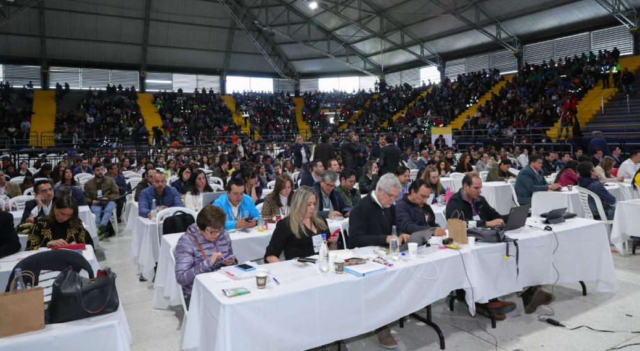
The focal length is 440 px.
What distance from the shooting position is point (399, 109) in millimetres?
27803

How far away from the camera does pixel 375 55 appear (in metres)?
28.2

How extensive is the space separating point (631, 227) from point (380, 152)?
4.35 metres

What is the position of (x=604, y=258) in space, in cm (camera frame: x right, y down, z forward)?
(284, 83, 443)

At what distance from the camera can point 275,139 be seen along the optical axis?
24.3 meters

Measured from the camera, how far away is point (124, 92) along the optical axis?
26.1m

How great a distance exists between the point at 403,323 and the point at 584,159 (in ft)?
19.5

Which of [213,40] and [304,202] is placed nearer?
[304,202]

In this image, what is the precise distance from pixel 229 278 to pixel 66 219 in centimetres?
222

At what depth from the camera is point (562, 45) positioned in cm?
2090

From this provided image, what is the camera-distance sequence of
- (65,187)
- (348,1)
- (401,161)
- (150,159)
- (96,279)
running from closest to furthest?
(96,279)
(65,187)
(401,161)
(150,159)
(348,1)

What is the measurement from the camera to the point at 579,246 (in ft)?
14.3

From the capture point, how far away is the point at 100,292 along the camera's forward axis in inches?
103

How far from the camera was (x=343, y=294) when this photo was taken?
2.91 metres

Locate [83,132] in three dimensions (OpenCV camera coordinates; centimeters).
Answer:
(-1192, -218, 2237)

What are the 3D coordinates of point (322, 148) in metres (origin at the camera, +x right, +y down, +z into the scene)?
(0.04, -0.51, 8.50)

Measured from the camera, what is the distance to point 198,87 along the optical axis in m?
29.8

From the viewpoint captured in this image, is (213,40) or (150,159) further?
(213,40)

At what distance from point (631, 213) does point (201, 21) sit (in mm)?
23657

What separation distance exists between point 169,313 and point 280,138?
20707 millimetres

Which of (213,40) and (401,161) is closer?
(401,161)

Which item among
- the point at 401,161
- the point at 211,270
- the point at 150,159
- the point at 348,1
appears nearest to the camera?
the point at 211,270

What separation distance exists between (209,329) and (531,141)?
16025 mm
